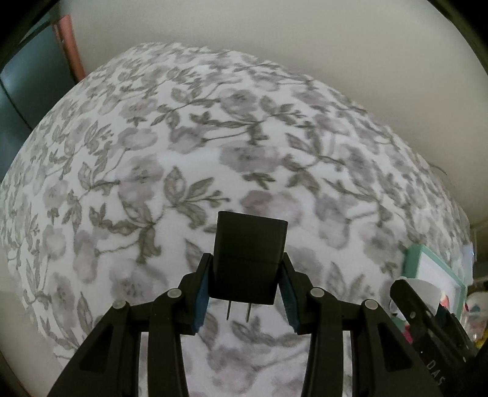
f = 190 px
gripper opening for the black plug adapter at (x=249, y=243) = 38 millimeters
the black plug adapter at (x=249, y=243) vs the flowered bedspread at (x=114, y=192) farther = the flowered bedspread
